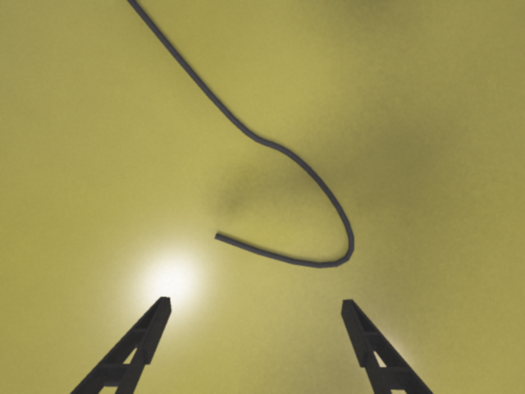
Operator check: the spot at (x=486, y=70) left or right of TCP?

right

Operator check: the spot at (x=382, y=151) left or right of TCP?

right

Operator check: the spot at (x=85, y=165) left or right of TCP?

left

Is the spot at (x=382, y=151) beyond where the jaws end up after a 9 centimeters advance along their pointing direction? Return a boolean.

true

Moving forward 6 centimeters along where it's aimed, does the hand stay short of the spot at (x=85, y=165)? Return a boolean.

true

